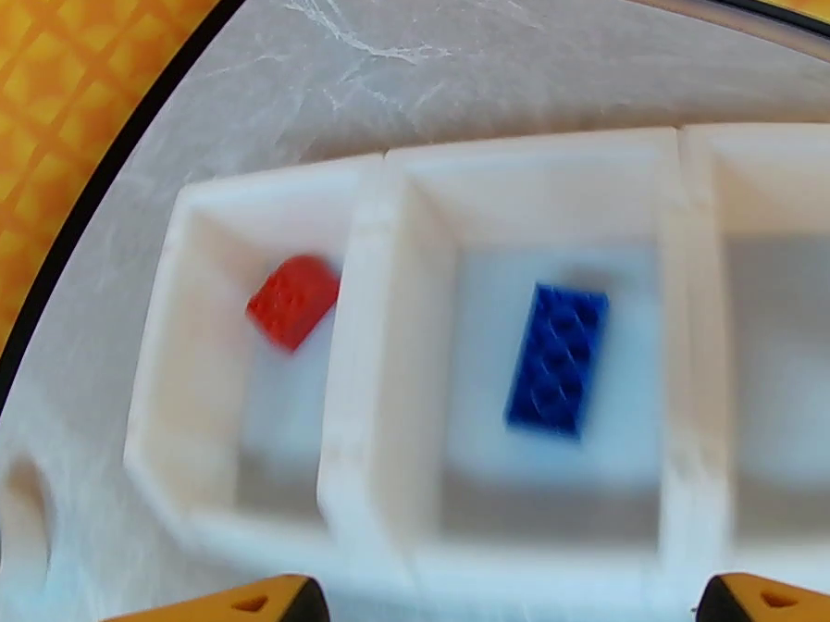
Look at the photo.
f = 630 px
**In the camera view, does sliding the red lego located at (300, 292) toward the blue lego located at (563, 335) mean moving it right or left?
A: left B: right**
B

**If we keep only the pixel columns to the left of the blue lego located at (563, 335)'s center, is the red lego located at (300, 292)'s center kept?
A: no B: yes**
B

